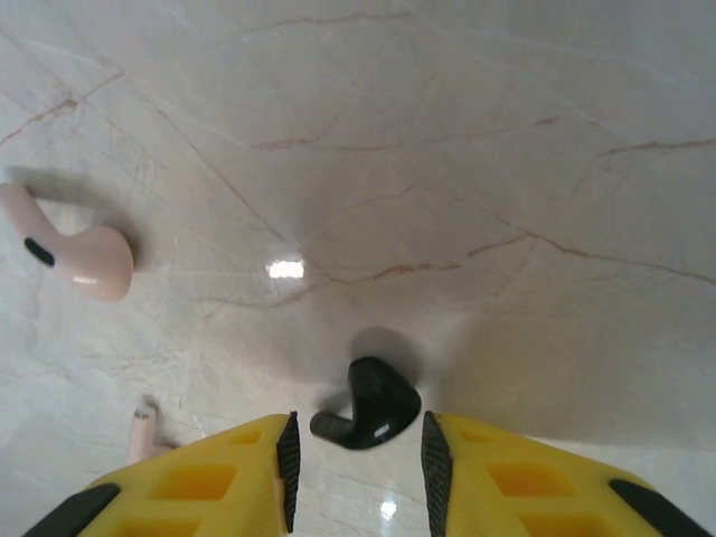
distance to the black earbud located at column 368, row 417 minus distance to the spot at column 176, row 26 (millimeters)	26
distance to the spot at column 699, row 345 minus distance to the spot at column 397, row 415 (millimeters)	-20
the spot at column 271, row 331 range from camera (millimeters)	96
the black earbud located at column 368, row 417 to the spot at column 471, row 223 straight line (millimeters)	47
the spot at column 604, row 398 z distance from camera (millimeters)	81
